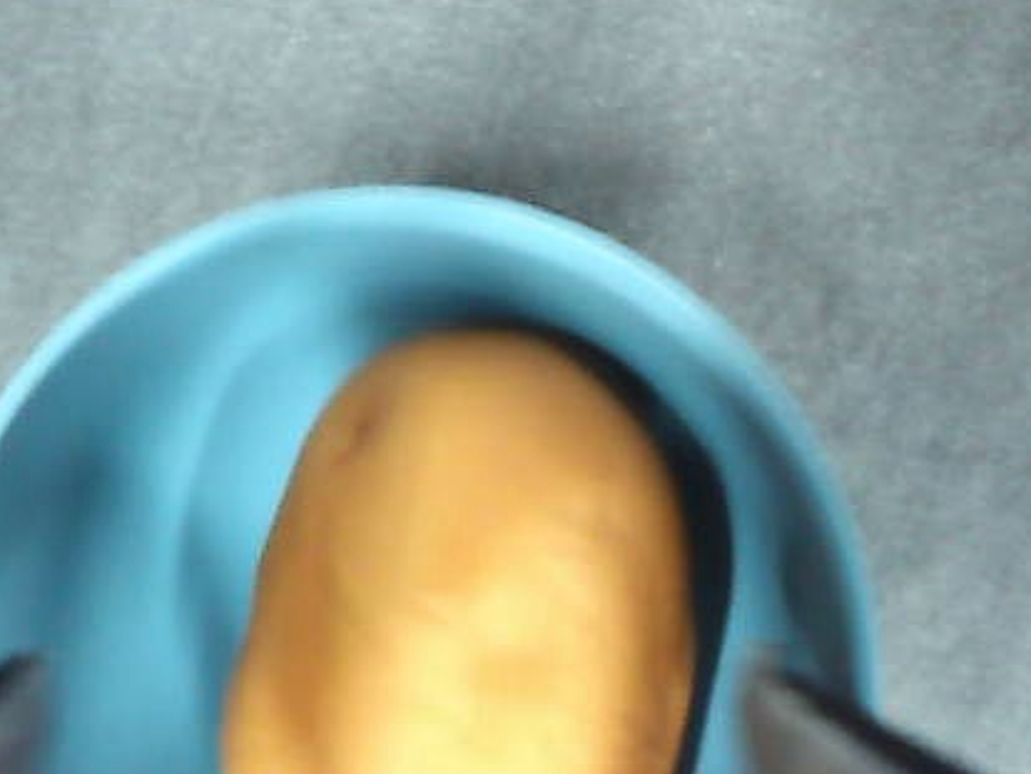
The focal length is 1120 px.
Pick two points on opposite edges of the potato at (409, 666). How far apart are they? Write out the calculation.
Physical span ≈ 6.1 cm
Edge pixels: (237, 662), (695, 674)
Span in pixels = √((695 − 237)² + (674 − 662)²) = 458 px
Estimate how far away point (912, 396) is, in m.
0.18
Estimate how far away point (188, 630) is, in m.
0.19
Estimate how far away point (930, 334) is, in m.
0.18
